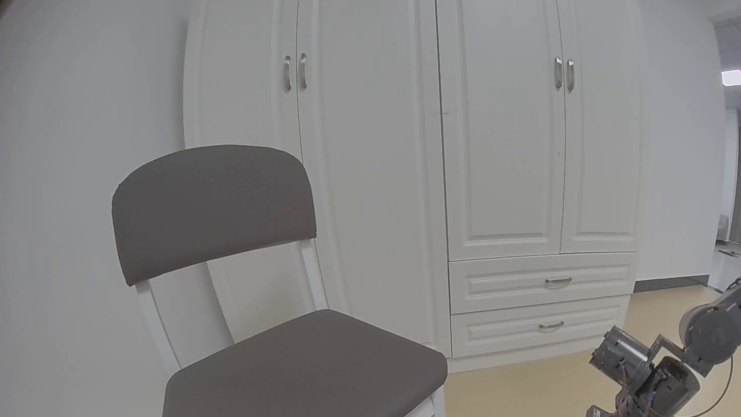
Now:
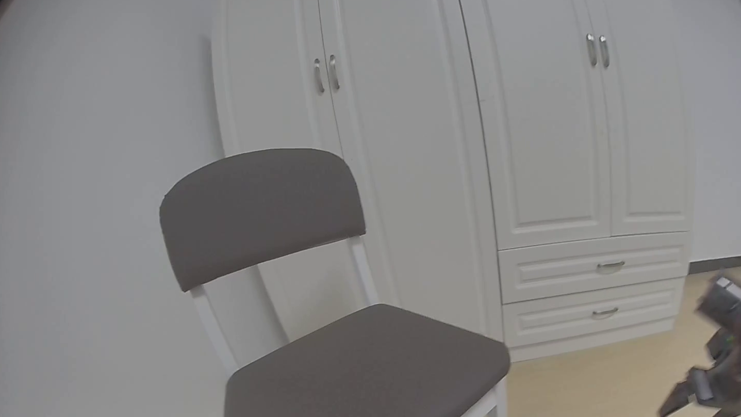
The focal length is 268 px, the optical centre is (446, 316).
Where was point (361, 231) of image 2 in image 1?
[312, 235]
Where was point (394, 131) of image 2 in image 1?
[355, 137]
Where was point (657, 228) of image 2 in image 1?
[604, 248]
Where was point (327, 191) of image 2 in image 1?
[280, 192]
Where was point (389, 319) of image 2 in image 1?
[333, 325]
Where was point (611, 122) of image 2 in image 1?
[568, 145]
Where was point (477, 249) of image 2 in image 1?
[428, 259]
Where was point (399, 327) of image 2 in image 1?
[342, 334]
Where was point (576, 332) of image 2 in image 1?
[522, 344]
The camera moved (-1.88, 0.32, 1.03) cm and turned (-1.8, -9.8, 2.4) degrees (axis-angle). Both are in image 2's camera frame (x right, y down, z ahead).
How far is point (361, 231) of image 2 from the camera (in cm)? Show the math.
In image 1: (312, 235)
Lens distortion: too large to triangulate
Depth by eye ≈ 55.5 cm
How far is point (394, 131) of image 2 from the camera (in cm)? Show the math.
In image 1: (355, 137)
Lens distortion: too large to triangulate
Depth by eye ≈ 64.3 cm
